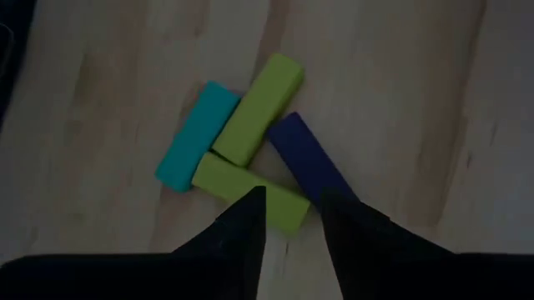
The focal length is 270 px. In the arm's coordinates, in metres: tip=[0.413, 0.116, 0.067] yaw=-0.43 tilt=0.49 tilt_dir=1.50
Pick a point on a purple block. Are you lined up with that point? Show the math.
Purple block: pixel (310, 165)
Spot straight below the gripper: (303, 190)
Error right in the picture ≈ 0.004 m
Error up in the picture ≈ 0.015 m
Picture right, in the arm's axes = (cos(yaw), sin(yaw)) = (cos(-0.43), sin(-0.43)) = (0.909, -0.417)
Picture up, in the arm's axes = (-sin(yaw), cos(yaw)) = (0.417, 0.909)
Move = error right * picture right + error up * picture up = 0.004 * (0.909, -0.417) + 0.015 * (0.417, 0.909) = (0.010, 0.012) m
New position = tip + move = (0.413, 0.116) + (0.010, 0.012) = (0.423, 0.128) m
Length of the move = sqrt(0.010^2 + 0.012^2) = 0.016 m
Lined up (within 0.02 m)? 0.016 < 0.02, so yes
